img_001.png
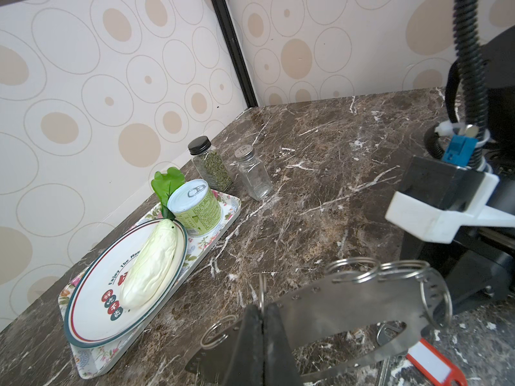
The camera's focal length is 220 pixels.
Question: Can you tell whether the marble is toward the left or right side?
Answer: right

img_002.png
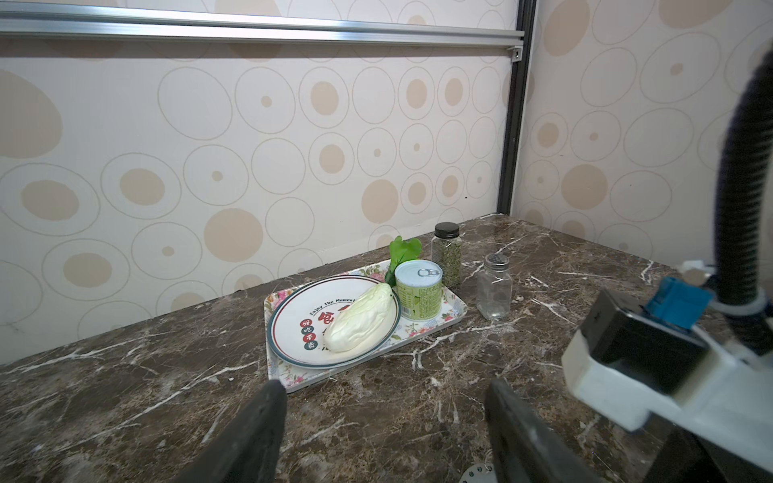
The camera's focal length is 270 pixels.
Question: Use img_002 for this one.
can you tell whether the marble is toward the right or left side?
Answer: left

